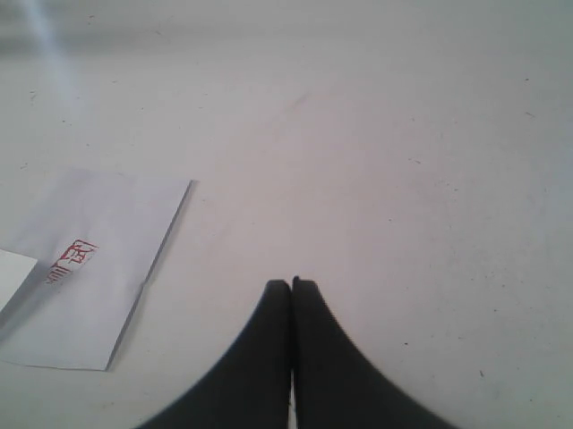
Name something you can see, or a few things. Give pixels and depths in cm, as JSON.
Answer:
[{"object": "white paper", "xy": [99, 278], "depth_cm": 25.3}]

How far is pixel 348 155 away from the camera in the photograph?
346 millimetres

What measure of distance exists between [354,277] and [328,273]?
0.015 m

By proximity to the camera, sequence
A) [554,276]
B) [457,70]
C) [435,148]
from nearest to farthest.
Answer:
1. [554,276]
2. [435,148]
3. [457,70]

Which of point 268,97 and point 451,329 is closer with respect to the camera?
point 451,329

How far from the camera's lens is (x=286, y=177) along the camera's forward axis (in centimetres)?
32.5

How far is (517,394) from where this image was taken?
207 millimetres

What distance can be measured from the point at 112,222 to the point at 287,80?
23.3cm

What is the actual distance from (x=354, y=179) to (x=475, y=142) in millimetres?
116

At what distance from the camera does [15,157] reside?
338mm

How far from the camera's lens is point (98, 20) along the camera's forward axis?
1.803 feet

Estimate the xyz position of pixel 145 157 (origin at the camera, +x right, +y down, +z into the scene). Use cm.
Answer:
(-10.7, -2.9, 34.0)

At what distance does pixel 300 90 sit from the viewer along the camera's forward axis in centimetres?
42.6

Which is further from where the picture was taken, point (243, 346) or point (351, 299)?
point (351, 299)

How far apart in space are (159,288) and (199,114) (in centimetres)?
18.7

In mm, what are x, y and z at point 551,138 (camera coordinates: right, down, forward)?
(221, -47, 369)

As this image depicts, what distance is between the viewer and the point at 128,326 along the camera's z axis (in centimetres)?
23.0

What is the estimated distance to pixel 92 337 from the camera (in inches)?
8.88
